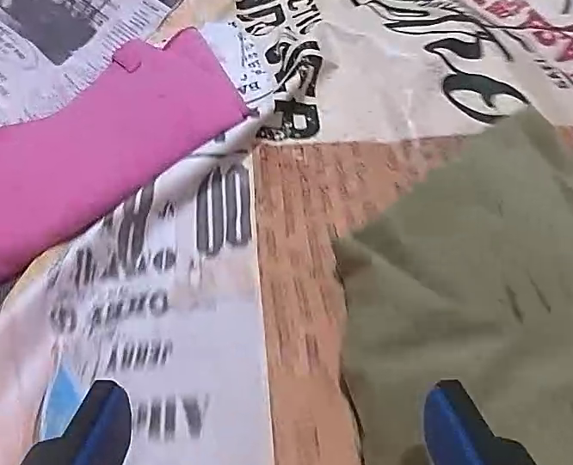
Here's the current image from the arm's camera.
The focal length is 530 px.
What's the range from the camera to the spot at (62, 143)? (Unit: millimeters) 337 mm from the camera.
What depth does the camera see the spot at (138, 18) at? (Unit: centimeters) Approximately 45.5 cm.
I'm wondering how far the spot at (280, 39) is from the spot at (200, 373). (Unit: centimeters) Best guess: 25.9 cm.
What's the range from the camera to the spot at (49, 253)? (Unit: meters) Looks like 0.276 m.
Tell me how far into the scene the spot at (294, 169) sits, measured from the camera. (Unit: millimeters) Its depth is about 300 mm.
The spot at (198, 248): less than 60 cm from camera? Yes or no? Yes
